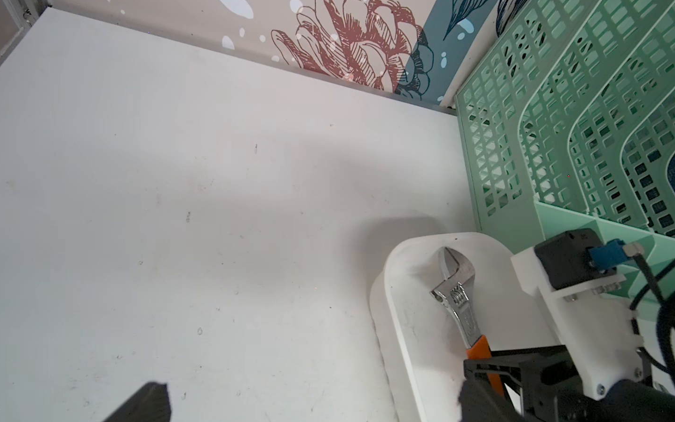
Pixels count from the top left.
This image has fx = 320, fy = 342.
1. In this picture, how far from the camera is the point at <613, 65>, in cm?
39.9 centimetres
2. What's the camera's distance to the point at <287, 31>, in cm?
48.3 centimetres
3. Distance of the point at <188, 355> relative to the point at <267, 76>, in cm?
36.1 centimetres
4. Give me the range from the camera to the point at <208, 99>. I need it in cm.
40.8 centimetres
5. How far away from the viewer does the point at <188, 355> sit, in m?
0.268 metres
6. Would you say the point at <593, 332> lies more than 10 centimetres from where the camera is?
yes
